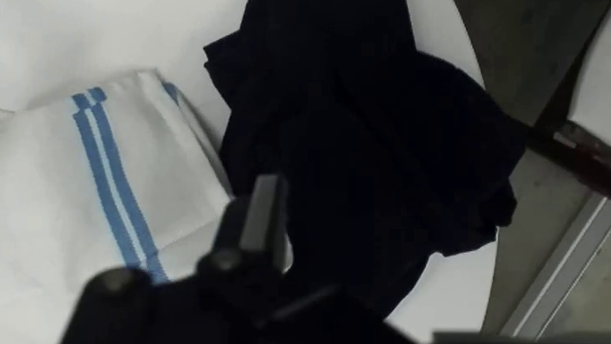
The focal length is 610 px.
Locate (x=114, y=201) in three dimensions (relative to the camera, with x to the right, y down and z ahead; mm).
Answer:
(-133, 20, 438)

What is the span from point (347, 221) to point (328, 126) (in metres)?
0.073

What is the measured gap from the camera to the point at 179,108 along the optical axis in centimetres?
46.6

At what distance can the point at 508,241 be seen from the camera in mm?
1475

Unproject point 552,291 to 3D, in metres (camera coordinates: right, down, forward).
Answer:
(0.610, 0.293, 1.505)

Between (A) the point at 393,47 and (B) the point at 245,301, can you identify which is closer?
(B) the point at 245,301

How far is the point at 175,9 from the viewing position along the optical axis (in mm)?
484

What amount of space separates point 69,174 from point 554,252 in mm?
1344

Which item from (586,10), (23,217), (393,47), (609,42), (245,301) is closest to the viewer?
(245,301)

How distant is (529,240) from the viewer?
148.8 cm

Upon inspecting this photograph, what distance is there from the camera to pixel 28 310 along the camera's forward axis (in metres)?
0.447

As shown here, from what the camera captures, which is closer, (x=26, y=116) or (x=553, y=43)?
(x=26, y=116)

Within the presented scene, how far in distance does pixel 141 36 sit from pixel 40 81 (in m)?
0.083

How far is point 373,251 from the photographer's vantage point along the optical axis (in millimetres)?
474

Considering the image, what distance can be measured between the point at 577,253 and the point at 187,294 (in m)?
1.547

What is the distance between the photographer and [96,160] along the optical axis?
16.88 inches

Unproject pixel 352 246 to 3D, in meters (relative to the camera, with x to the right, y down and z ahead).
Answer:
(0.036, 0.056, 0.469)

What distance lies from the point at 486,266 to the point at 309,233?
0.218 metres

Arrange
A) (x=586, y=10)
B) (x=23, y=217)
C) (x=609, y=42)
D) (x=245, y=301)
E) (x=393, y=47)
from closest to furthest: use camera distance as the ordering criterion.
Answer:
(x=245, y=301), (x=23, y=217), (x=393, y=47), (x=609, y=42), (x=586, y=10)

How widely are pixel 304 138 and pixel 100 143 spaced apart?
0.143 m

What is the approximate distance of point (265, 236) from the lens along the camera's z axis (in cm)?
12.7

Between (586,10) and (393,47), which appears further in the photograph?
(586,10)

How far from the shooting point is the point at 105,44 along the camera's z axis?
48.0cm
